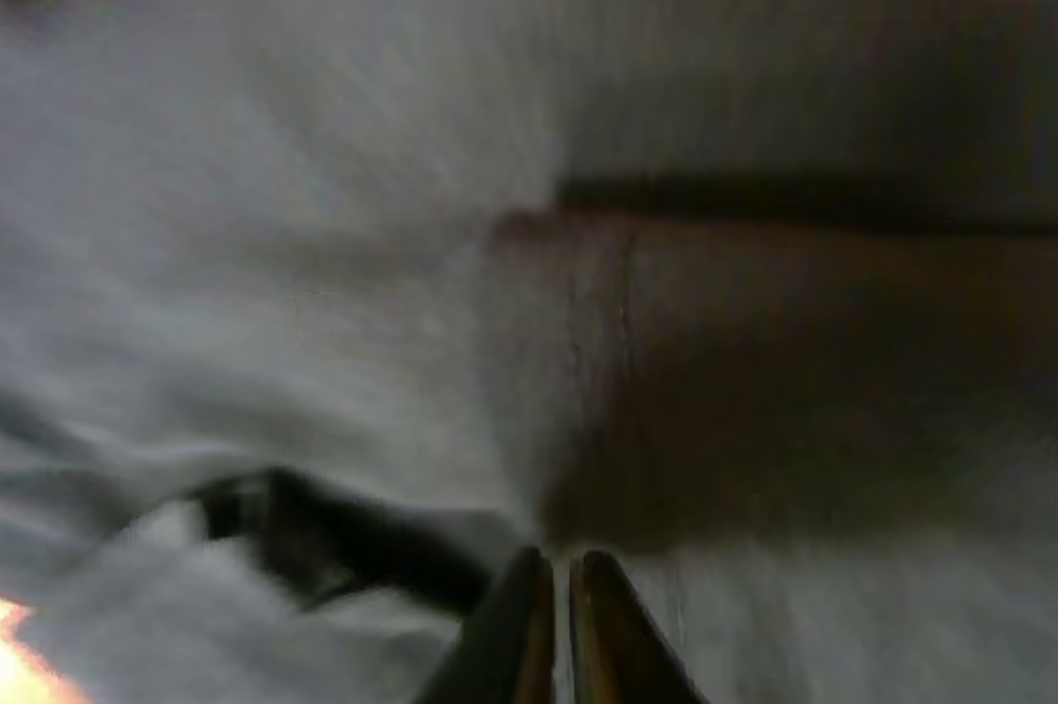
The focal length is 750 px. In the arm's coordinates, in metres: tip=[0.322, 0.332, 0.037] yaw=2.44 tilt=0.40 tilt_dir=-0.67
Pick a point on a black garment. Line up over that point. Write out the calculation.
Black garment: at (758, 274)
Spot straight below the gripper: (640, 446)
Gap right in the picture ≈ 0.015 m
Gap up in the picture ≈ 0.031 m
Picture right, in the arm's axes = (cos(yaw), sin(yaw)) = (cos(2.44), sin(2.44)) = (-0.764, 0.645)
Picture up, in the arm's axes = (-sin(yaw), cos(yaw)) = (-0.645, -0.764)
Move = gap right × picture right + gap up × picture up = 0.015 × (-0.764, 0.645) + 0.031 × (-0.645, -0.764) = (-0.031, -0.014) m
New position = tip + move = (0.322, 0.332) + (-0.031, -0.014) = (0.291, 0.318) m
Distance to move = √((-0.031)² + (-0.014)²) = 0.034 m
Lined up before moving (within 0.02 m)? 0.034 ≥ 0.02, so no
